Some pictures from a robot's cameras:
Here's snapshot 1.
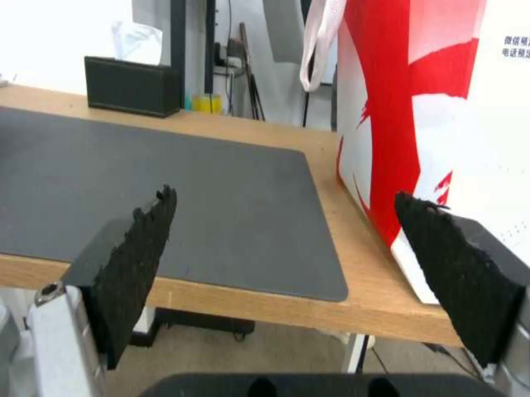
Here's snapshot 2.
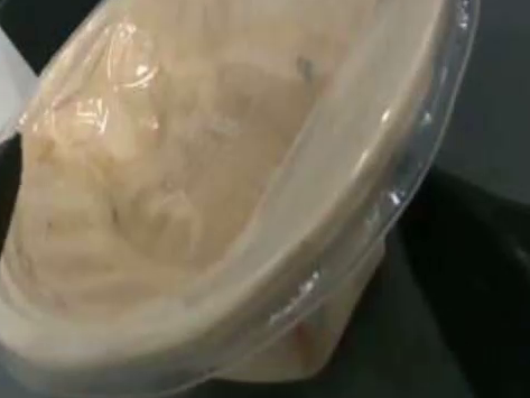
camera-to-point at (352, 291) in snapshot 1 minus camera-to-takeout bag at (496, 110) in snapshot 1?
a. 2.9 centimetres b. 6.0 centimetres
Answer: b
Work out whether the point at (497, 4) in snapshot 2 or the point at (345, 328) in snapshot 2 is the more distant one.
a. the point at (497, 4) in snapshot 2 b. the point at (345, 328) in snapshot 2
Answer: a
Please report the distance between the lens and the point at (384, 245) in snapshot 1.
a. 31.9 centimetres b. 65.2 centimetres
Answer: a
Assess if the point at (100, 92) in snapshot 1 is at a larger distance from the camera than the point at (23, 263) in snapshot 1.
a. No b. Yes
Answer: b
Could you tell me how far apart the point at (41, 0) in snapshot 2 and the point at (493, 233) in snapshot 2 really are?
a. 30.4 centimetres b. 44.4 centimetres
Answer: b
